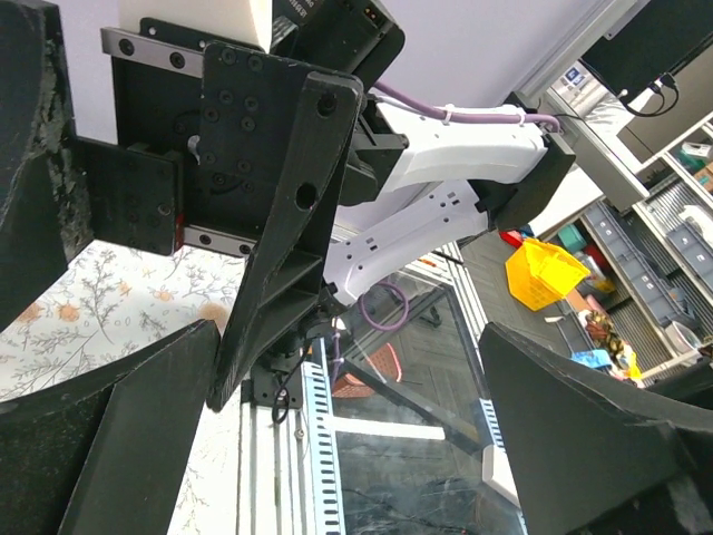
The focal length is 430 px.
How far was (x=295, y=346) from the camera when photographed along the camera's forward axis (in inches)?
21.33

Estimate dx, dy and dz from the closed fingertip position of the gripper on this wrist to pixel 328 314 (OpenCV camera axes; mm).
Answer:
(-32, 28, 345)

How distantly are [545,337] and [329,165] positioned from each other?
12.167ft

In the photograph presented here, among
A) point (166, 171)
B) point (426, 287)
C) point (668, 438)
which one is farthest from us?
point (426, 287)

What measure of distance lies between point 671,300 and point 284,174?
4.638 metres

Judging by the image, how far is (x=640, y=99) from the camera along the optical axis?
83.9 cm

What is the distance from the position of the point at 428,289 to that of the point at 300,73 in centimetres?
78.6

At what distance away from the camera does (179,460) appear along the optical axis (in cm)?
11.7

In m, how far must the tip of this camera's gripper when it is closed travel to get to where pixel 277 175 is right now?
0.064

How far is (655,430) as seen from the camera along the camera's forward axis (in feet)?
0.206

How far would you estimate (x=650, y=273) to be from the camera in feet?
12.966

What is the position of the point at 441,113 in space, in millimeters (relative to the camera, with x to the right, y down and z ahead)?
(66, -130, 348)

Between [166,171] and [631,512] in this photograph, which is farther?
[166,171]

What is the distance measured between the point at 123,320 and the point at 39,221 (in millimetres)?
347

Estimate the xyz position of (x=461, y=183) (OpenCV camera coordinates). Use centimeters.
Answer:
(11.0, -9.7, 46.5)

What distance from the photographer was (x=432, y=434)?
2.149 feet

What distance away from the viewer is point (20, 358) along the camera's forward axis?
395 mm

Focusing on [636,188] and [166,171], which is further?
[636,188]

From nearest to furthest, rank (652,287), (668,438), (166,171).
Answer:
(668,438), (166,171), (652,287)

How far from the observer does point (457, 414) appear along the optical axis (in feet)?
2.357

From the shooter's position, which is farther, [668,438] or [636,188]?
[636,188]

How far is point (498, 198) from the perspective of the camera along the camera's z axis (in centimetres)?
43.8

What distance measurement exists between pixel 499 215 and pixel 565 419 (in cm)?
38.3

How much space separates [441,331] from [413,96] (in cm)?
42.9

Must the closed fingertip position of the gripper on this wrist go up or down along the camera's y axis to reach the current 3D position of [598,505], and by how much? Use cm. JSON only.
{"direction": "down", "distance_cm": 2.3}

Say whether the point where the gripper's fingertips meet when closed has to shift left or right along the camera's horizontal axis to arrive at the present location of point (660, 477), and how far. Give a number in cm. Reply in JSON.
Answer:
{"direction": "right", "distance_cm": 4.8}

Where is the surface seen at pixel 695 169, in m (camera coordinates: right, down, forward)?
(3.114, -0.962, 3.956)
